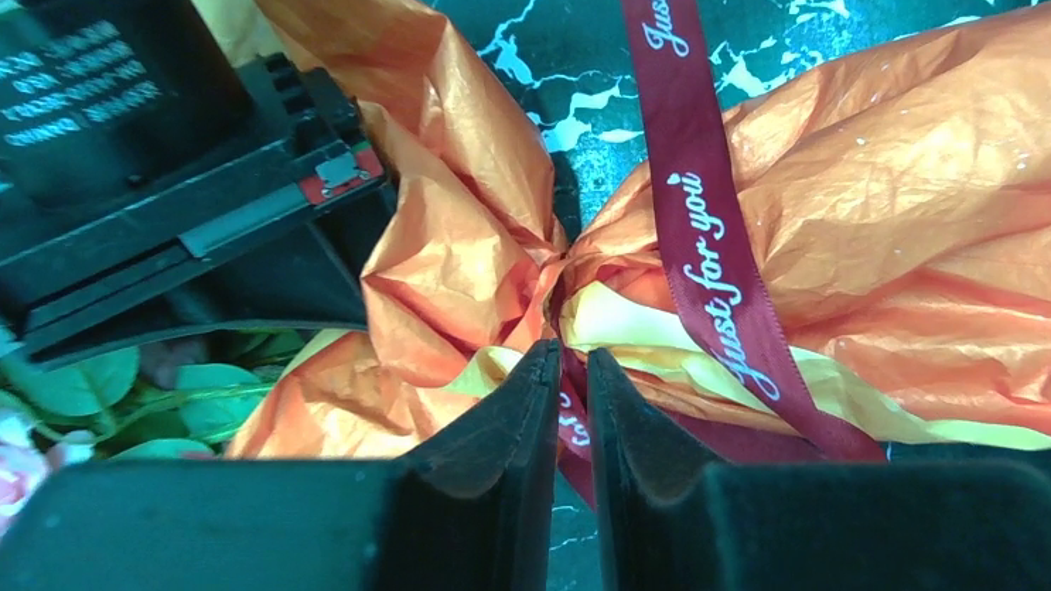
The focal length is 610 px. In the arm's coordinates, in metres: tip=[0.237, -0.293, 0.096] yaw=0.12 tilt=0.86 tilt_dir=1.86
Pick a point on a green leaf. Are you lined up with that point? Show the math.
Green leaf: pixel (77, 390)
Going straight down, the gripper lands at: (613, 324)
Error right in the image ≈ -0.160 m
Error up in the image ≈ -0.018 m
Image right, in the arm's axes = (cos(yaw), sin(yaw)) = (cos(0.12), sin(0.12)) = (0.993, 0.120)
Image up, in the arm's axes = (-sin(yaw), cos(yaw)) = (-0.120, 0.993)
Move = error right × image right + error up × image up = -0.160 × (0.993, 0.120) + (-0.018) × (-0.120, 0.993) = (-0.157, -0.037) m
Goal = tip + move = (0.237, -0.293) + (-0.157, -0.037) = (0.080, -0.330) m
Distance to move = √((-0.157)² + (-0.037)²) = 0.161 m
Lined up (within 0.02 m)? 0.161 ≥ 0.02, so no
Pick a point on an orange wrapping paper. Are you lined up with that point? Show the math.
Orange wrapping paper: pixel (964, 164)
Going straight down, the gripper lands at: (613, 324)
Error right in the image ≈ 0.090 m
Error up in the image ≈ 0.047 m
Image right, in the arm's axes = (cos(yaw), sin(yaw)) = (cos(0.12), sin(0.12)) = (0.993, 0.120)
Image up, in the arm's axes = (-sin(yaw), cos(yaw)) = (-0.120, 0.993)
Move = error right × image right + error up × image up = 0.090 × (0.993, 0.120) + 0.047 × (-0.120, 0.993) = (0.084, 0.057) m
Goal = tip + move = (0.237, -0.293) + (0.084, 0.057) = (0.321, -0.236) m
Distance to move = √(0.084² + 0.057²) = 0.102 m
Lined up (within 0.02 m)? 0.102 ≥ 0.02, so no
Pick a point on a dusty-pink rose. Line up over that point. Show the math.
Dusty-pink rose: pixel (23, 465)
Going straight down, the gripper lands at: (613, 324)
Error right in the image ≈ -0.166 m
Error up in the image ≈ -0.038 m
Image right, in the arm's axes = (cos(yaw), sin(yaw)) = (cos(0.12), sin(0.12)) = (0.993, 0.120)
Image up, in the arm's axes = (-sin(yaw), cos(yaw)) = (-0.120, 0.993)
Move = error right × image right + error up × image up = -0.166 × (0.993, 0.120) + (-0.038) × (-0.120, 0.993) = (-0.160, -0.058) m
Goal = tip + move = (0.237, -0.293) + (-0.160, -0.058) = (0.077, -0.351) m
Distance to move = √((-0.160)² + (-0.058)²) = 0.170 m
Lined up before moving (within 0.02 m)? 0.170 ≥ 0.02, so no
